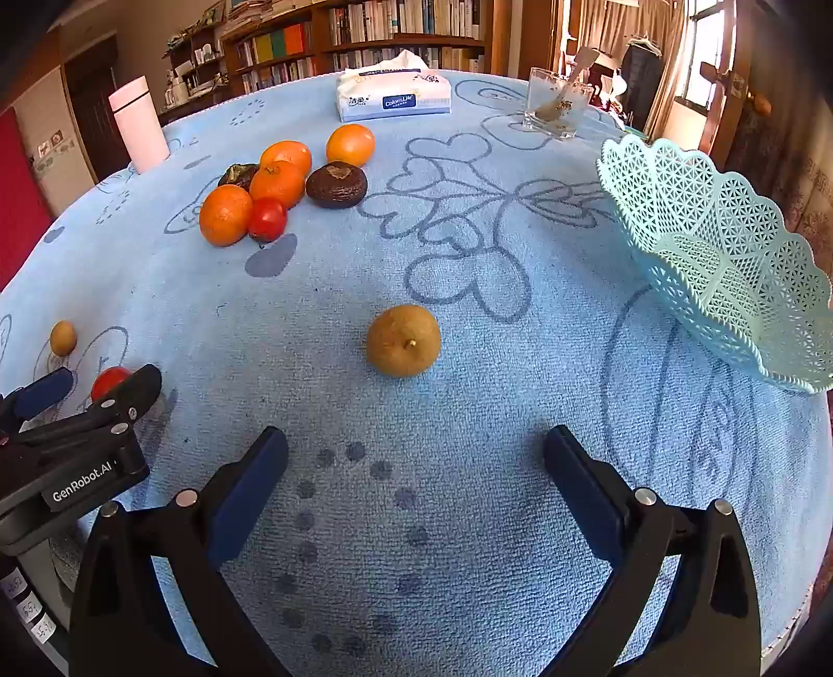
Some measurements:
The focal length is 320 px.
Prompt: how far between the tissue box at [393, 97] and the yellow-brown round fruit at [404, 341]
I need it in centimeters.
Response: 31 cm.

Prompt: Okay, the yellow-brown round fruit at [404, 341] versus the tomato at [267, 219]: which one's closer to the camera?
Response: The yellow-brown round fruit.

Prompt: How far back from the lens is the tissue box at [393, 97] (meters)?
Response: 0.27 m.

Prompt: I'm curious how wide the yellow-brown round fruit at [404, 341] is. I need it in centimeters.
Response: 3 cm.

